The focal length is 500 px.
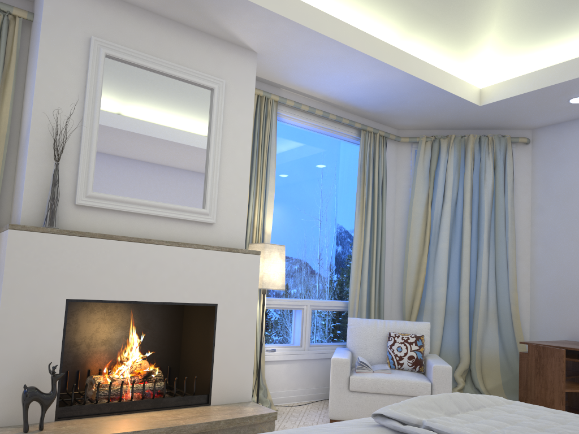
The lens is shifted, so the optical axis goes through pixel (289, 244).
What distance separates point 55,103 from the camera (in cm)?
266

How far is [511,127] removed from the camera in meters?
4.63

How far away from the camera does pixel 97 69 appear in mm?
2769

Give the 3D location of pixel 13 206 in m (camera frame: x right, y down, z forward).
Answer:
(-1.53, -0.21, 2.77)

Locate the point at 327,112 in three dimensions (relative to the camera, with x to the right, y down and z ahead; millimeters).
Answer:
(330, -1139, 4328)

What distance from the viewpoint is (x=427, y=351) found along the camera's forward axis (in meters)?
3.75

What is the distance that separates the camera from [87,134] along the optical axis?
272 cm

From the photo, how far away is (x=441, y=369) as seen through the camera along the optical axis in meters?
3.30

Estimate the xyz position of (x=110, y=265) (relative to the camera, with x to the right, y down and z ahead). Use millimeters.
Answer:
(-963, 115, 2694)

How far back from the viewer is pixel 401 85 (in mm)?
3835

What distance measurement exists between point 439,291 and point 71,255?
3179mm

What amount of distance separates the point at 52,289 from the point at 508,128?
4.09 metres

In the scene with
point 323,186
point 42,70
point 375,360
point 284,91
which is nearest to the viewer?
point 42,70

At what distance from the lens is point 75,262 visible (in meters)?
2.59

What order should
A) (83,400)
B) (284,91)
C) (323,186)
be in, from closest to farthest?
(83,400) < (284,91) < (323,186)

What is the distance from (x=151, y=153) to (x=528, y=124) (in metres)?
3.40

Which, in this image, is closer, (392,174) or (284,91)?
(284,91)

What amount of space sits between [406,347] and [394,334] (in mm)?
128

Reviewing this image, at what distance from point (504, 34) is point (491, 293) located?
2155mm

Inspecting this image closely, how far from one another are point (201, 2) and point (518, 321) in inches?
144

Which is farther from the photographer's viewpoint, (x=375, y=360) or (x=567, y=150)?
(x=567, y=150)

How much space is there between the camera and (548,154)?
14.8 feet

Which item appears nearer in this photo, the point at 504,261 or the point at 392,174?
the point at 504,261
